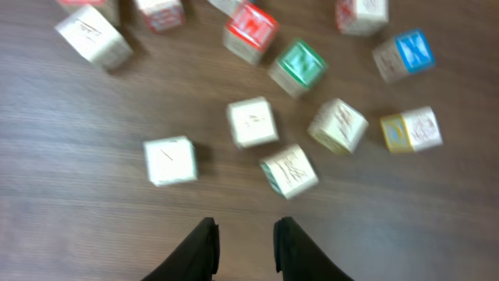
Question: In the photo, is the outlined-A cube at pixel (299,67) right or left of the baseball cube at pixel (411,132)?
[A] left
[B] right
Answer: A

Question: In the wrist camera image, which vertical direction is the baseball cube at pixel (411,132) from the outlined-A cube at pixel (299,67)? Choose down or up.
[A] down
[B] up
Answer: A

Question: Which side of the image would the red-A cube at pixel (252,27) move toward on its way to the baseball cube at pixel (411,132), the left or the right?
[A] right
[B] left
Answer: A

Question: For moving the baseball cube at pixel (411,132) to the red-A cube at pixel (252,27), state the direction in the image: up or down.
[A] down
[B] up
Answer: B

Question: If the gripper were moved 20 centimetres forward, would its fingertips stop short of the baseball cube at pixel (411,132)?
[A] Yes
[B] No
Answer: B

